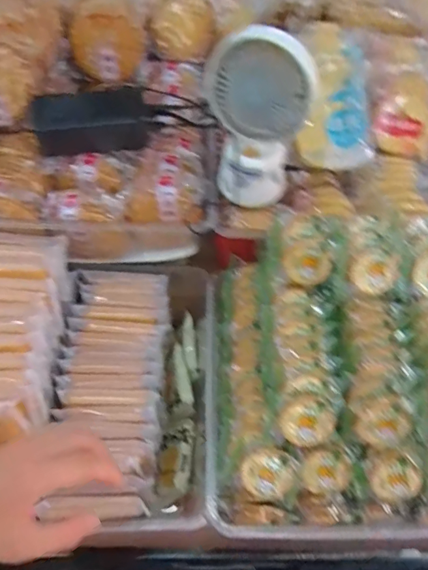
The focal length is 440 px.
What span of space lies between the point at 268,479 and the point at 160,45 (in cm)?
56.5

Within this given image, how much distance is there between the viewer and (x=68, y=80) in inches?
22.98

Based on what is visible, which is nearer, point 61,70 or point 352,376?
point 352,376

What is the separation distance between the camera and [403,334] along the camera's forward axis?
1.459 feet

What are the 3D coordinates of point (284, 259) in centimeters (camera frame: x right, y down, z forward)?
(7.4, -2.7, 46.0)

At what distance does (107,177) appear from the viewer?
0.531 meters

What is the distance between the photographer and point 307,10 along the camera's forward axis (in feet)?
2.050

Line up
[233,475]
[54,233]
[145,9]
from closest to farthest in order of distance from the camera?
1. [233,475]
2. [54,233]
3. [145,9]

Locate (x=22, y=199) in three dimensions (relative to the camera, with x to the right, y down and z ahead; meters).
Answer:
(-0.205, -0.091, 0.469)

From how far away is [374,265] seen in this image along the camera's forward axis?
44.7 cm

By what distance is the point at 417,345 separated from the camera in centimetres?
44.9

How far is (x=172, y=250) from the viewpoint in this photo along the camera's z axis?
0.564 metres

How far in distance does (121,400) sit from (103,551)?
16.8cm

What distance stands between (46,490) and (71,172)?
0.366 metres

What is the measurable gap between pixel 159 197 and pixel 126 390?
0.724ft

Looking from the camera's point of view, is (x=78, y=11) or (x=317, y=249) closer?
(x=317, y=249)

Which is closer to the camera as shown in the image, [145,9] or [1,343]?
[1,343]

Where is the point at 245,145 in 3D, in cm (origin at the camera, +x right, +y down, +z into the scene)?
(3.4, -15.1, 47.3)

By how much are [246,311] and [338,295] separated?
0.352 ft

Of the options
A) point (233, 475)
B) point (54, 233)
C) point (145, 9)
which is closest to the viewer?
point (233, 475)

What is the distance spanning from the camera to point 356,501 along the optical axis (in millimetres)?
444

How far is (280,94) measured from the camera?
430 mm

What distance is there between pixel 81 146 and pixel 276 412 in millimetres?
392
